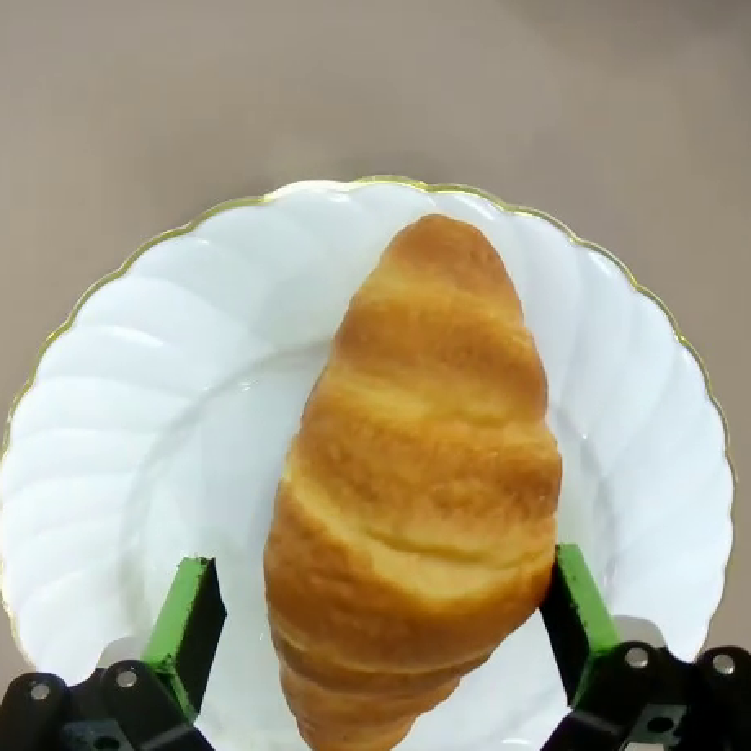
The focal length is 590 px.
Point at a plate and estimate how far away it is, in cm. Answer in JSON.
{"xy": [155, 417], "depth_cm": 14.8}
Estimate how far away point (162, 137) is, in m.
0.141
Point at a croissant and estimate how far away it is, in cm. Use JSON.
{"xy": [412, 539], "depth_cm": 10.8}
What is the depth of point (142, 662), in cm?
9.7
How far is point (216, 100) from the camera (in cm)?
13.9
